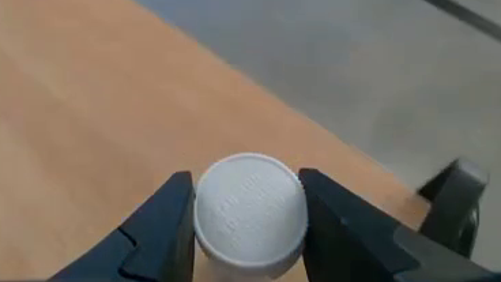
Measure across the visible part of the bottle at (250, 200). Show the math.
True size ≈ 2.8 cm
Edge pixels: (250, 153), (250, 274)
Size in the image = 274 − 153 = 121 px
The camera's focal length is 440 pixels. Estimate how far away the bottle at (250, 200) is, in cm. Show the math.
Depth = focal length × true size / size in the image = 440 × 2.8 / 121 = 10.2 cm
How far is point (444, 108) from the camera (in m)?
1.32
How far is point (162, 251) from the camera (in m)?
0.07
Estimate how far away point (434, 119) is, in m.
1.30
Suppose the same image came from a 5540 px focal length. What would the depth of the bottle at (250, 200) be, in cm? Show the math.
Depth = focal length × true size / size in the image = 5540 × 2.8 / 121 = 128.2 cm
